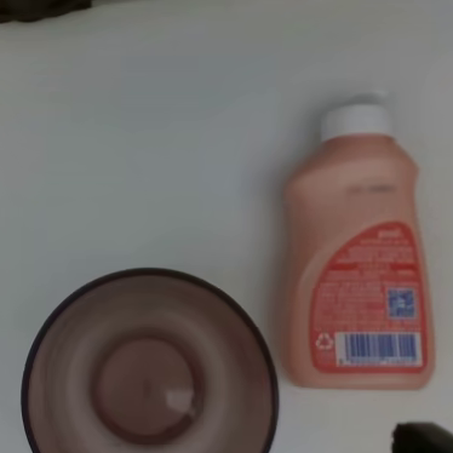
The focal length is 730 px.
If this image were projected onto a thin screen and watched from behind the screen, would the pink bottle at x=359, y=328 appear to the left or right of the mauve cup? left
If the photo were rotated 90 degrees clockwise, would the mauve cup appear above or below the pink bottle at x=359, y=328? above
